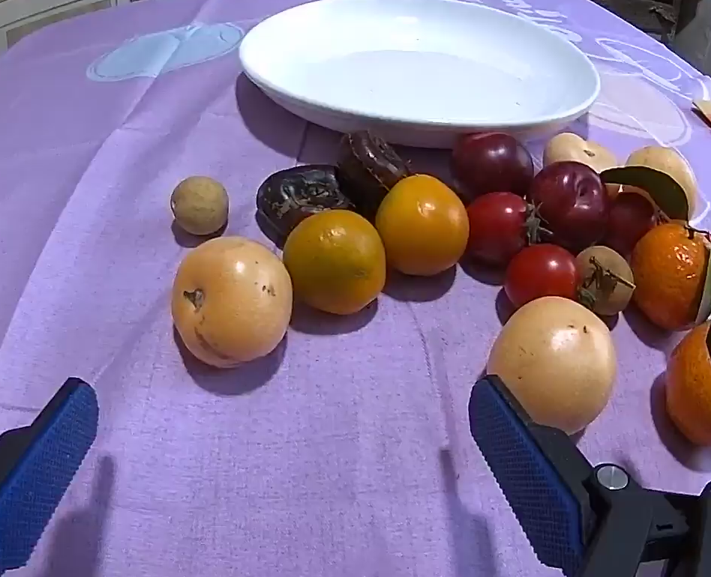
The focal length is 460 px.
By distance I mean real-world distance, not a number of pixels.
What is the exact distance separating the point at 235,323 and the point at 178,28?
0.455 m

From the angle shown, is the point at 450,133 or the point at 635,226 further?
the point at 450,133

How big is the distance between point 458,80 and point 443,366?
23.1cm

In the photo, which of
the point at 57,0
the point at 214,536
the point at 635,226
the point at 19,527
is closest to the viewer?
the point at 19,527

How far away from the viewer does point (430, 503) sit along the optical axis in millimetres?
131

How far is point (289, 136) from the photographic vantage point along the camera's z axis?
262mm

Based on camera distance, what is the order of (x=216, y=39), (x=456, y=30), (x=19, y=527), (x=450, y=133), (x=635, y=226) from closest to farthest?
(x=19, y=527) < (x=635, y=226) < (x=450, y=133) < (x=456, y=30) < (x=216, y=39)

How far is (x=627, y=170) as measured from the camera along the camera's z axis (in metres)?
0.184

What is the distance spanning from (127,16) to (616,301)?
66.3 cm

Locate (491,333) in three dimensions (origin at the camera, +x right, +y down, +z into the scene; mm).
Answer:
(53, 18, 174)

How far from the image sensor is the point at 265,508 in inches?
5.07

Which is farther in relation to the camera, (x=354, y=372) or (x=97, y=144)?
(x=97, y=144)

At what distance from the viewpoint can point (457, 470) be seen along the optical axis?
0.453 feet

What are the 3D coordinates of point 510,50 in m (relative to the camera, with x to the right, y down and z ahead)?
(0.139, -0.197, 0.340)

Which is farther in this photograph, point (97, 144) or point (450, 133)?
point (97, 144)

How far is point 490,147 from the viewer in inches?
7.76

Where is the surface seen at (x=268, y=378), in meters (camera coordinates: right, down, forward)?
(-0.030, 0.032, 0.159)

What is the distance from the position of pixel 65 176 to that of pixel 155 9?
0.433m

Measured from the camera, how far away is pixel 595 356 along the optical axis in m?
0.127

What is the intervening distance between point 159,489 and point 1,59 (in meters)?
0.660

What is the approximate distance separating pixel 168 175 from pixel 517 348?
0.659 ft

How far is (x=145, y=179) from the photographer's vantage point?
0.235 metres

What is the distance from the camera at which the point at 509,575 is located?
0.375 ft
